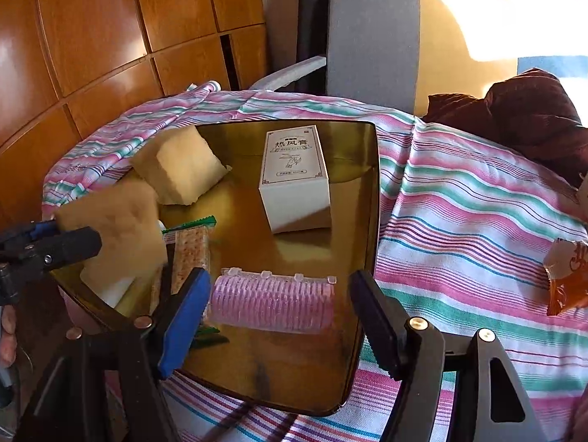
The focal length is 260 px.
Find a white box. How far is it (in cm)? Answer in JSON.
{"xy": [295, 177], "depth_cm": 17.6}
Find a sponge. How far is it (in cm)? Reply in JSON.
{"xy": [120, 231], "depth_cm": 14.5}
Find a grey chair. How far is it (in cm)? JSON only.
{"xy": [372, 41], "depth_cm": 72.5}
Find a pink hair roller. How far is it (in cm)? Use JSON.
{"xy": [271, 302], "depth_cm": 11.2}
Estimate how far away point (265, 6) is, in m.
1.077
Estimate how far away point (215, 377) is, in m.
0.129
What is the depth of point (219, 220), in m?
0.236
